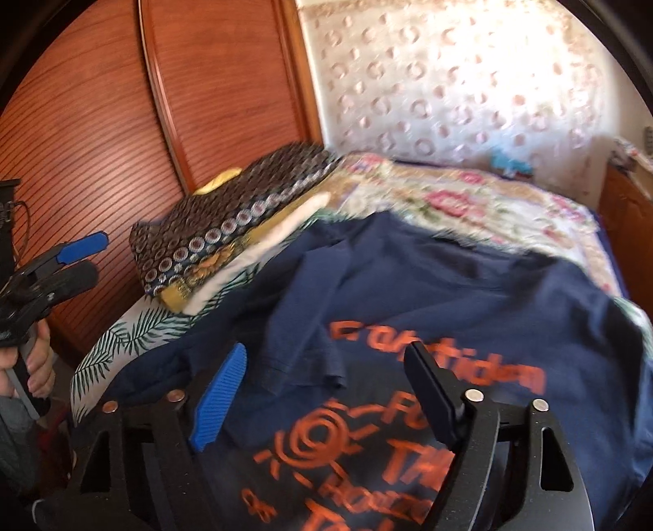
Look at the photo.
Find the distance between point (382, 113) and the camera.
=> Around 167.2 centimeters.
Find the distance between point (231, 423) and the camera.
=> Around 17.6 centimeters.
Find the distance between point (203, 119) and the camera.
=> Around 70.8 centimeters.
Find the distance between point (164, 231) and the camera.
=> Around 31.0 centimeters.
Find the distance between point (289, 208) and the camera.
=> Around 34.8 centimeters.
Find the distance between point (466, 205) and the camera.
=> Around 87.7 centimeters.
